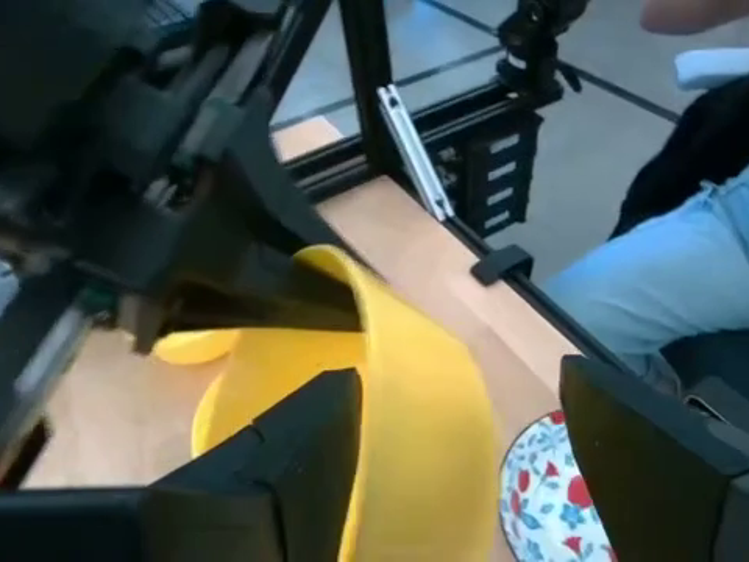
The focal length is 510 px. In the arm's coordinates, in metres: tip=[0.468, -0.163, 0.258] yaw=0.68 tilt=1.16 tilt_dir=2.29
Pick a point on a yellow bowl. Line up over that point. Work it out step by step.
Yellow bowl: at (373, 389)
Where the gripper would land: (458, 426)
Gap right in the image ≈ -0.018 m
Gap up in the image ≈ -0.002 m
Image right, in the arm's axes = (cos(yaw), sin(yaw)) = (cos(0.68), sin(0.68)) = (0.778, 0.629)
Image up, in the arm's axes = (-sin(yaw), cos(yaw)) = (-0.629, 0.778)
Move = gap right × image right + gap up × image up = -0.018 × (0.778, 0.629) + (-0.002) × (-0.629, 0.778) = (-0.013, -0.013) m
New position = tip + move = (0.468, -0.163) + (-0.013, -0.013) = (0.455, -0.176) m
Distance to move = √((-0.013)² + (-0.013)²) = 0.018 m
Lined up before moving (within 0.02 m)? 0.018 < 0.02, so yes
